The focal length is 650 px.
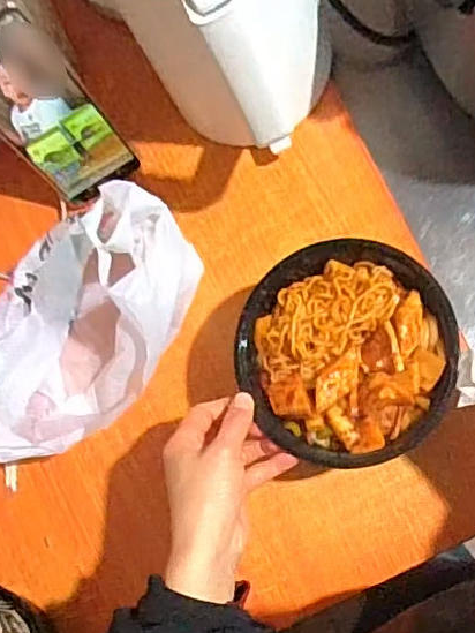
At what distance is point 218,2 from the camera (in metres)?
0.42

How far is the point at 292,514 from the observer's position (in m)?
0.58

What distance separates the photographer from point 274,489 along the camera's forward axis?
59.0 cm

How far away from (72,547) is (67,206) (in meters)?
0.33

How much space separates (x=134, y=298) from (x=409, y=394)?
0.23 meters

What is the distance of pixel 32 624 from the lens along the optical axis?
0.62 meters

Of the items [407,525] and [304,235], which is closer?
[407,525]

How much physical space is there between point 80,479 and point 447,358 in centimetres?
37.5

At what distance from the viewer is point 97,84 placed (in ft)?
2.40

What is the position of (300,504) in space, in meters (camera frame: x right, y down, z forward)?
(0.058, 0.174, 0.578)

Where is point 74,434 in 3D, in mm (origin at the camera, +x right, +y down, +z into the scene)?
(-144, 111, 603)

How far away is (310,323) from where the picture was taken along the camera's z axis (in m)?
0.52

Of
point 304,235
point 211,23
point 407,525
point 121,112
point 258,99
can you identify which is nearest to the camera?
point 211,23

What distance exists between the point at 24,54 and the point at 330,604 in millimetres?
503

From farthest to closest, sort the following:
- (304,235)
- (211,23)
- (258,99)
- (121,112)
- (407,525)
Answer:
1. (121,112)
2. (304,235)
3. (407,525)
4. (258,99)
5. (211,23)

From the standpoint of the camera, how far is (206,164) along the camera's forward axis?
66.9cm

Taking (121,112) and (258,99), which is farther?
(121,112)

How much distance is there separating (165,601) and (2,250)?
17.16 inches

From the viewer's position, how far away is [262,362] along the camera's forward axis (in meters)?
0.53

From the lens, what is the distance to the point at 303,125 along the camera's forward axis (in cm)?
64.4

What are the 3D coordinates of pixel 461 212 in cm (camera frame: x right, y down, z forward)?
(20.5, -8.8, 60.5)

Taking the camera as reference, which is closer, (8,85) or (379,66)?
(8,85)

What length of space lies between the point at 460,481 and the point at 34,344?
15.56 inches
